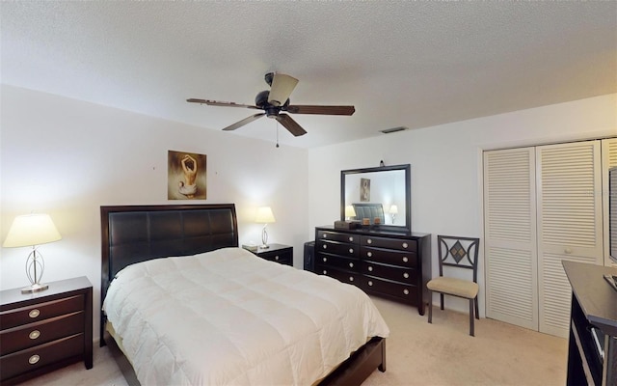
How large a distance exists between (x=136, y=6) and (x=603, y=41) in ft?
9.38

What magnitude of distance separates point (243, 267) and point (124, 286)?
106cm

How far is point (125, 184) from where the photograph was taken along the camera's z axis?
302cm

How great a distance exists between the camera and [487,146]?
326 cm

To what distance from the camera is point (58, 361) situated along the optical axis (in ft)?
7.28

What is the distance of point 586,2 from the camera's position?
4.52 ft

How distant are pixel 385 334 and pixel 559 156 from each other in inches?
106

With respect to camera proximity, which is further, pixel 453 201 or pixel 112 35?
pixel 453 201

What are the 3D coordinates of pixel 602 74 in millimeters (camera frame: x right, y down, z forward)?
(2421, -974, 2162)

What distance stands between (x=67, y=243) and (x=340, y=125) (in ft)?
11.0

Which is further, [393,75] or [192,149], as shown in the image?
[192,149]

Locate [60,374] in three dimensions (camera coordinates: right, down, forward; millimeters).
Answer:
(-2119, 1552, 2238)

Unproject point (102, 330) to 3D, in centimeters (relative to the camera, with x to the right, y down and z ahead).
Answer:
(-211, 141, 269)

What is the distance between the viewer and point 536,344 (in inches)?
105

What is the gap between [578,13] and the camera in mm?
1451

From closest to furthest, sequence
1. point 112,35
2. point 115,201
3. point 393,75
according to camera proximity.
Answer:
point 112,35 → point 393,75 → point 115,201

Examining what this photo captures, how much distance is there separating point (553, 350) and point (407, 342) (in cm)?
137

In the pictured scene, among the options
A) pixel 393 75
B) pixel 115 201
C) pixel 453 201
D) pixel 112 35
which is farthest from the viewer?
pixel 453 201

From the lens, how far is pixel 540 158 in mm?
2939

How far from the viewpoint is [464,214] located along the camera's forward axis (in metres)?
3.44

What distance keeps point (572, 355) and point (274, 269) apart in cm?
242

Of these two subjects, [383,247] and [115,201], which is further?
[383,247]

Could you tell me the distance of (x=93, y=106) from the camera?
2795 millimetres
